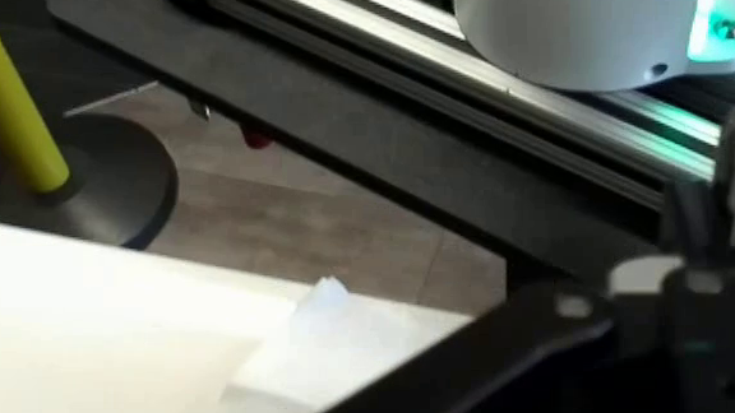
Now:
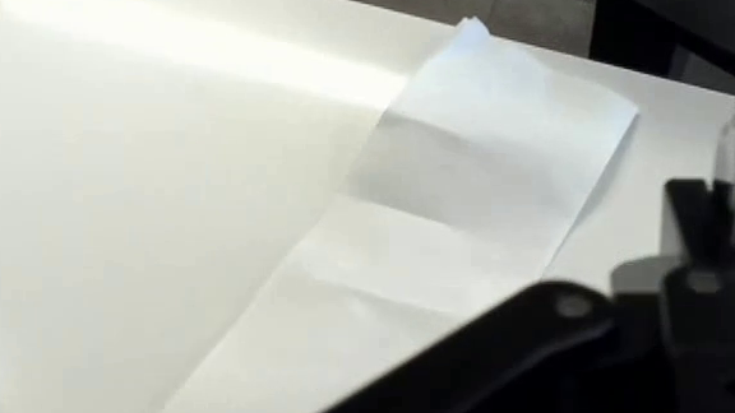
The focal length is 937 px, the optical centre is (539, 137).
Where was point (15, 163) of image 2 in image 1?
out of view
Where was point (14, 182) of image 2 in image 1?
out of view
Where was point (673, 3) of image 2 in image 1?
[553, 247]
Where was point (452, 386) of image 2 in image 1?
on the gripper
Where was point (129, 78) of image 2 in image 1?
out of view
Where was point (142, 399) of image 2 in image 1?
out of view
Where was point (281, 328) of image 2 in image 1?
out of view
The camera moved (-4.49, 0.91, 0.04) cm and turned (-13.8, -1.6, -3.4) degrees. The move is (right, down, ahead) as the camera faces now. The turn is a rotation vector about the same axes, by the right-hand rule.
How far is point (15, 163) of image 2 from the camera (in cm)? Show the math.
Same point in image 1: out of view, so can't triangulate
Depth ≈ 34.9 cm
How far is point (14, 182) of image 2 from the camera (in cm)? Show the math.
Same point in image 1: out of view, so can't triangulate
Depth ≈ 34.5 cm
